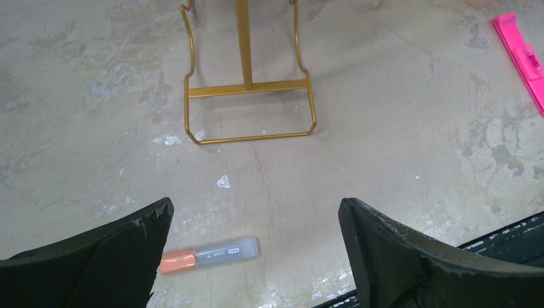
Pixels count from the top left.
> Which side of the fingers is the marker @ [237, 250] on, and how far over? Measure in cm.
left 3.9 cm
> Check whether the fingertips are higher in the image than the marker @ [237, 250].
yes
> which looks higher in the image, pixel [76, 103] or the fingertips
pixel [76, 103]
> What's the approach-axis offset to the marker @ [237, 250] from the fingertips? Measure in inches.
approx. 2.2 in
